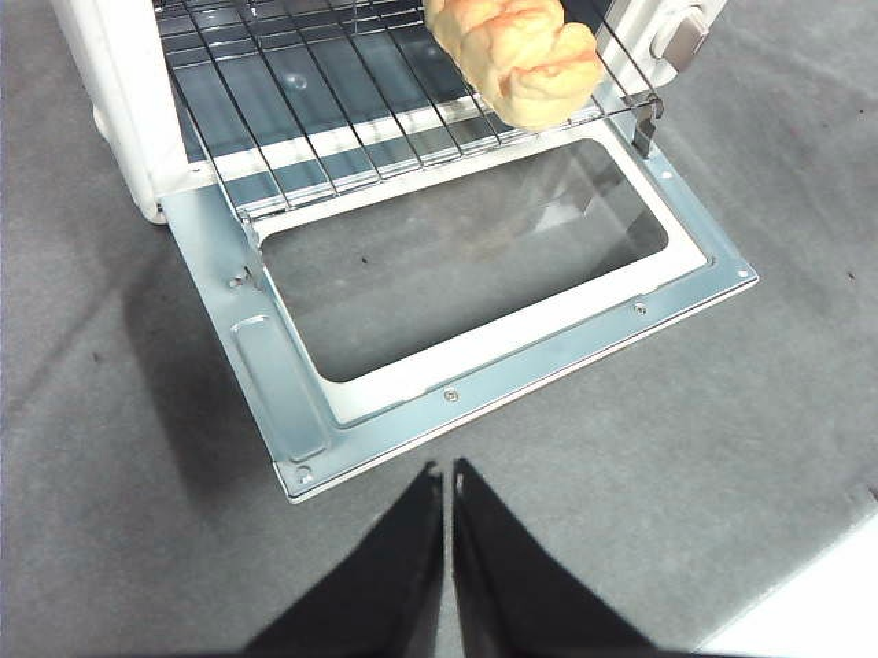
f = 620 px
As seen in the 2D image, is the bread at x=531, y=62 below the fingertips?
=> nope
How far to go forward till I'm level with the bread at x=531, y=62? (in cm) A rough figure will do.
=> around 21cm
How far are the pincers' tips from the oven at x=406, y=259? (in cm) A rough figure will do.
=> around 25cm
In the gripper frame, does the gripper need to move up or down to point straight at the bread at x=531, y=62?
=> up
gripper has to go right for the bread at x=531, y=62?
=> yep
